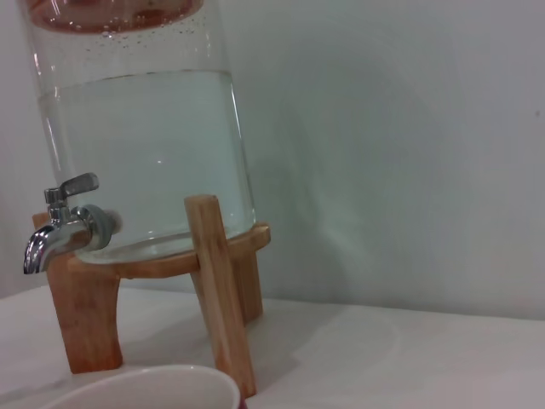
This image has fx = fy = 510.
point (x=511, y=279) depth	42 centimeters
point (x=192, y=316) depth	56 centimeters
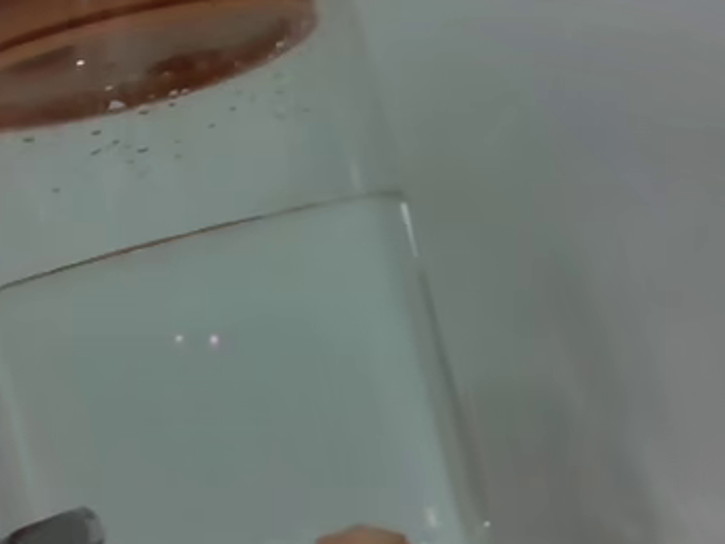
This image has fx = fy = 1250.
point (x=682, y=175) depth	44 centimeters
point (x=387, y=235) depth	37 centimeters
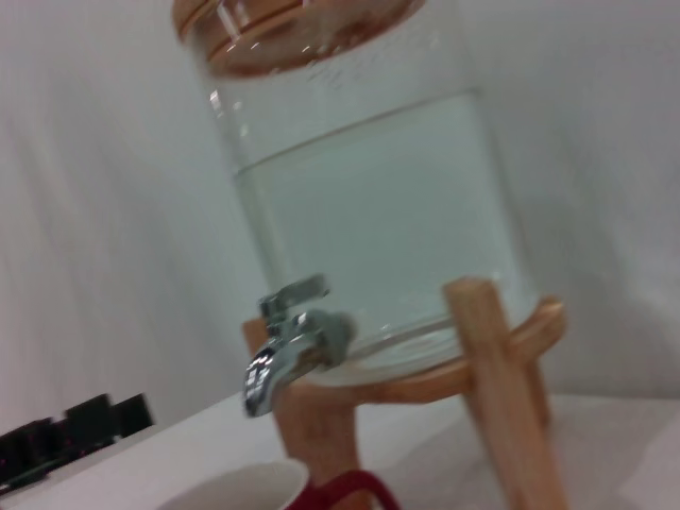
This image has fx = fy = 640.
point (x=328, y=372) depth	35 centimeters
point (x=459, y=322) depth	30 centimeters
